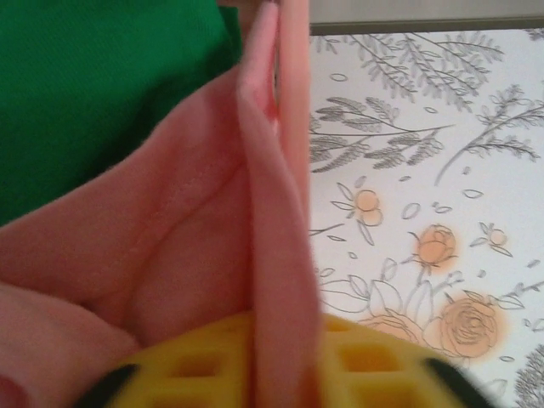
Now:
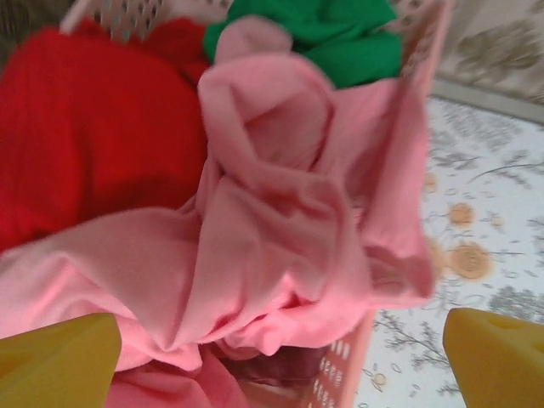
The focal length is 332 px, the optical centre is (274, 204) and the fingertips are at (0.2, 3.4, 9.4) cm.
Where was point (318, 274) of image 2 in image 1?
out of view
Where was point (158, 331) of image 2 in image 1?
out of view
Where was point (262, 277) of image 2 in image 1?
out of view
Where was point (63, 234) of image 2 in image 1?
out of view
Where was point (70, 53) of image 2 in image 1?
out of view
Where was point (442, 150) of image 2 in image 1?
[375, 136]
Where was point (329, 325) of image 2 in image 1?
out of view
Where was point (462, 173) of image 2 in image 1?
[422, 169]
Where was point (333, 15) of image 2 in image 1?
out of view
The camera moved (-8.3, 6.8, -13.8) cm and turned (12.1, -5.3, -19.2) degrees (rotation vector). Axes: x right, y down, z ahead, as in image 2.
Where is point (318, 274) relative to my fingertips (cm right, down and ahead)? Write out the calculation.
Same point in image 1: out of view, so can't triangulate
Depth by eye ≈ 14.4 cm
Right of the camera = (x - centre x) * depth / focal length = (318 - 274) * 14.4 / 332 = 1.9 cm
Down from the camera = (y - centre y) * depth / focal length = (274 - 204) * 14.4 / 332 = 3.0 cm
Offset = (right, down, depth) - fingertips = (1.9, 3.0, 14.4) - (0.2, 3.4, 9.4) = (1.7, -0.4, 5.0) cm
Would closing now pinch that exact spot? no
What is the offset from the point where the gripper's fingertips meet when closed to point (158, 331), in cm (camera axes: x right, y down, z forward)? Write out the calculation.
Same point in image 1: out of view, so can't triangulate
Depth by eye ≈ 14.0 cm
Right of the camera = (x - centre x) * depth / focal length = (158 - 274) * 14.0 / 332 = -4.9 cm
Down from the camera = (y - centre y) * depth / focal length = (331 - 204) * 14.0 / 332 = 5.4 cm
Offset = (right, down, depth) - fingertips = (-4.9, 5.4, 14.0) - (0.2, 3.4, 9.4) = (-5.1, 2.0, 4.6) cm
Would closing now pinch that exact spot? no
